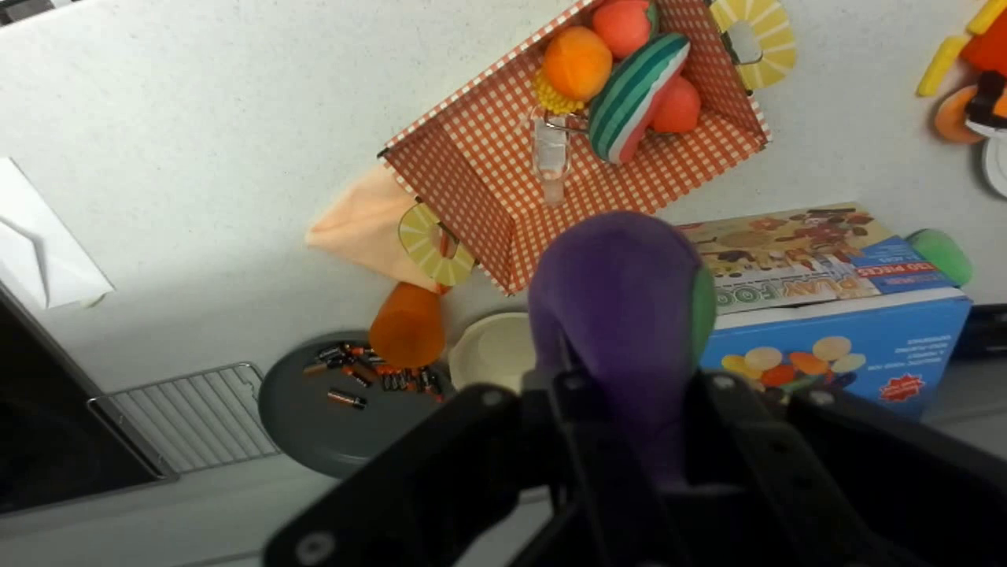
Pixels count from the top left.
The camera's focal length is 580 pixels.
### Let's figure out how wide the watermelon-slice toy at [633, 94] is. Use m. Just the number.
0.041

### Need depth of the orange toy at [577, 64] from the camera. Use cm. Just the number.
45.5

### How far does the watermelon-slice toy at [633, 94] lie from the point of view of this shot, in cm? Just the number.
46.0

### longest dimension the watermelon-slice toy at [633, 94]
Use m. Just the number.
0.113

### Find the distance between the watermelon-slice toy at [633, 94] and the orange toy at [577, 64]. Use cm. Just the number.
5.1

